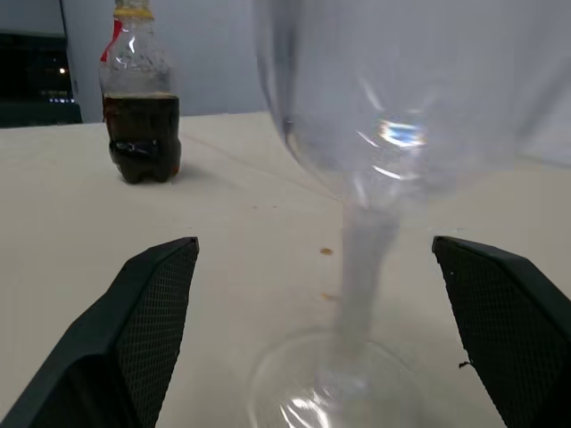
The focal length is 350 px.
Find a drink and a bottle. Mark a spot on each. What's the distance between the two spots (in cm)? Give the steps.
Drink: pixel (141, 122), depth ≈ 30.7 cm
Bottle: pixel (139, 100), depth ≈ 30.0 cm
Offset in the image plane ≈ 1.7 cm
Depth offset = 30.7 − 30.0 = 0.7 cm
Straight-line distance = √(offset in the image plane² + depth offset²) = √(1.7² + 0.7²) = 1.8 cm
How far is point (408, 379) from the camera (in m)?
0.140
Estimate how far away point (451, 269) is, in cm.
9.2
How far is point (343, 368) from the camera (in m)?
0.146
